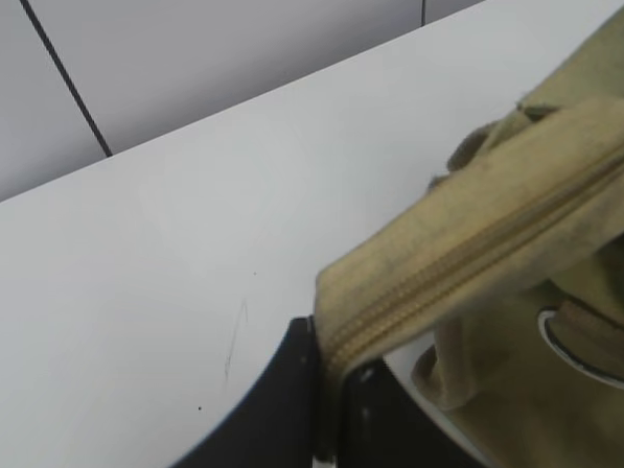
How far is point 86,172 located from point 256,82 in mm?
182

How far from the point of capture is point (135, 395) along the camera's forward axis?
11.93 inches

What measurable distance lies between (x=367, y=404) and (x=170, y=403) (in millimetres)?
242

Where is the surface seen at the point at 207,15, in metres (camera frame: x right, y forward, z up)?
(-0.089, 0.437, 0.187)

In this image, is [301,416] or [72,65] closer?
[301,416]

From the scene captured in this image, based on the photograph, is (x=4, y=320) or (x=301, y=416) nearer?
(x=301, y=416)

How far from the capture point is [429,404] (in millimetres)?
278

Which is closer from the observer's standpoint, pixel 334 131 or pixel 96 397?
pixel 96 397

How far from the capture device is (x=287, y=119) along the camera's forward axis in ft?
1.486

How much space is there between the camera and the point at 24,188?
0.449 m

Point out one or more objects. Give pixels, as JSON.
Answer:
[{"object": "zipper", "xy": [483, 254]}]

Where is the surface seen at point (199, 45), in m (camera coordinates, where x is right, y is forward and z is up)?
(-0.099, 0.451, 0.166)

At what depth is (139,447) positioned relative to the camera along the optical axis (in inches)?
11.15

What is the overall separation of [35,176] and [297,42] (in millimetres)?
270

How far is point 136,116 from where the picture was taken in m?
0.464

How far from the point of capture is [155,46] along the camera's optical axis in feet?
1.415

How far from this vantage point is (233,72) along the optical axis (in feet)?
1.597

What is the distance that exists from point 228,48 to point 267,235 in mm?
202
